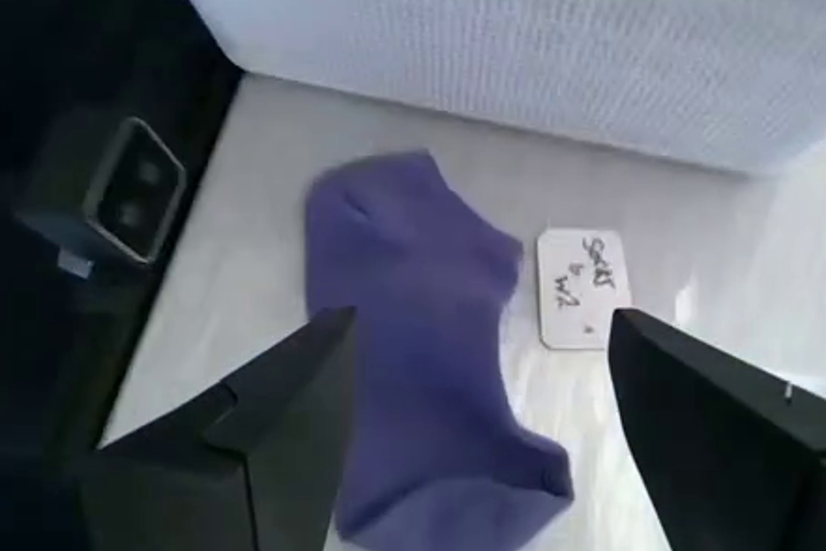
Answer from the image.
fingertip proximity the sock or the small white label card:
The sock.
